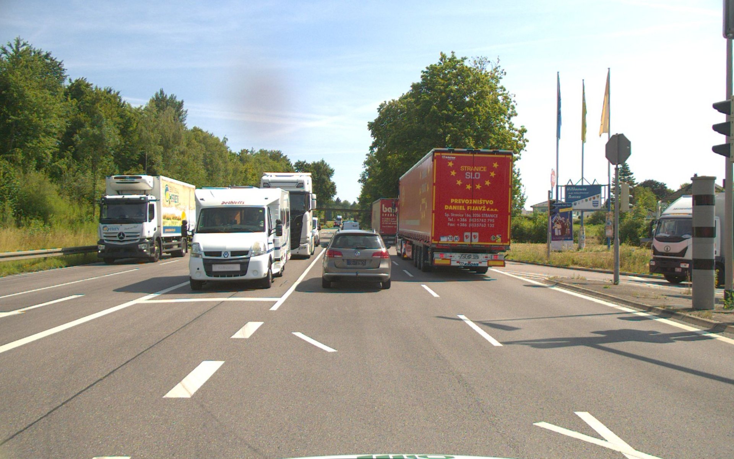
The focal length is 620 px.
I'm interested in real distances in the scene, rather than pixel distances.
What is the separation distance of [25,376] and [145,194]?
24972mm

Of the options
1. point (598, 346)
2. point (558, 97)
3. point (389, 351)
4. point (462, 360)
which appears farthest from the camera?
point (558, 97)

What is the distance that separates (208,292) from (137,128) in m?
63.5

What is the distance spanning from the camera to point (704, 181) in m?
12.1

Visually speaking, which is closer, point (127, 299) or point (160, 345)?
point (160, 345)

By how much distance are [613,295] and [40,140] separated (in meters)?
47.5

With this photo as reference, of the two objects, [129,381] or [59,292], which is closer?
[129,381]

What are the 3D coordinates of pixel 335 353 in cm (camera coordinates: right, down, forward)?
(-48, 153, 778)

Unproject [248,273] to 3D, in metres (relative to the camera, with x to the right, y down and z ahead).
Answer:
(-2.99, 1.09, 14.86)

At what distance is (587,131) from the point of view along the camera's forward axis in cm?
4355

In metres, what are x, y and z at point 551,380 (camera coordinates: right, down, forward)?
(1.90, 1.57, 6.58)

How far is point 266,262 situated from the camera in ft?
49.8

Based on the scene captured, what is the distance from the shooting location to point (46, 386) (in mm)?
6054

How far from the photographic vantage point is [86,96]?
211 feet

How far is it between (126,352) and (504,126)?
176ft

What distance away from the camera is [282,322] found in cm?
1037

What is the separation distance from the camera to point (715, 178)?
12109mm

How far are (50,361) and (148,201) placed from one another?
2273cm

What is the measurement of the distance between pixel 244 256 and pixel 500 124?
49.2m

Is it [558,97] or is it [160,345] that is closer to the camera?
[160,345]

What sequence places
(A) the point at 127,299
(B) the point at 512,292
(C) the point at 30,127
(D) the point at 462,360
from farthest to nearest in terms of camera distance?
(C) the point at 30,127
(B) the point at 512,292
(A) the point at 127,299
(D) the point at 462,360

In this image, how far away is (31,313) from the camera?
12043 millimetres

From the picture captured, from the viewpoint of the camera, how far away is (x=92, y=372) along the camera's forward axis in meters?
6.72
